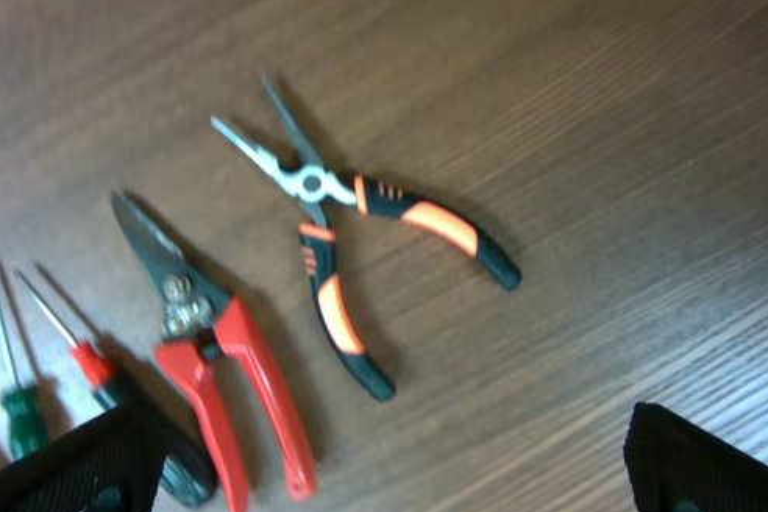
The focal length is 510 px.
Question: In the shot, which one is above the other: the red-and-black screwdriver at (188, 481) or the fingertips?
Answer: In the shot, the fingertips are above the red-and-black screwdriver at (188, 481).

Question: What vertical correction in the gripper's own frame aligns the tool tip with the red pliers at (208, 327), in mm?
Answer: Shift 68 mm down.

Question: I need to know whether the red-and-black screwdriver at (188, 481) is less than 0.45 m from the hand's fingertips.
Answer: Yes.

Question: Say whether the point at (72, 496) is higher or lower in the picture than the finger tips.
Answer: In the picture, the point at (72, 496) appears lower than the finger tips.

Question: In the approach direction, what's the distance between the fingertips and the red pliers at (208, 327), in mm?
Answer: It's 131 mm.

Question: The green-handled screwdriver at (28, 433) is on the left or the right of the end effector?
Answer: Left, no doubt.

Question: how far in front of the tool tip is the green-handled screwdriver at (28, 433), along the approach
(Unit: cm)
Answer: 10.9 cm from the fingertips.

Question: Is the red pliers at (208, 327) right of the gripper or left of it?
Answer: Confirmed: left.

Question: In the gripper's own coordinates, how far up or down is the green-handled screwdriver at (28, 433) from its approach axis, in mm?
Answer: Go 116 mm down.

